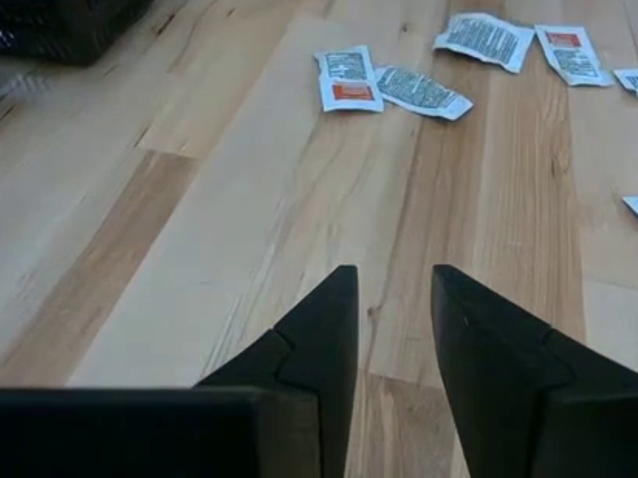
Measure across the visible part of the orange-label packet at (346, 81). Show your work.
Real size ≈ 3.4 cm
Edges: (319, 86), (376, 77)
Apparent size = √((376 − 319)² + (86 − 77)²) = 58 px
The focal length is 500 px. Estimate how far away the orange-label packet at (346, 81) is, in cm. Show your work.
Distance = focal length × real size / apparent size = 500 × 3.4 / 58 = 29.3 cm
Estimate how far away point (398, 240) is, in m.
0.216
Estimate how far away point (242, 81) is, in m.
0.290
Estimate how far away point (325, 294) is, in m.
0.088
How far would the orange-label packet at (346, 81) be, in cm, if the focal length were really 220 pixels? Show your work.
Distance = focal length × real size / apparent size = 220 × 3.4 / 58 = 12.9 cm
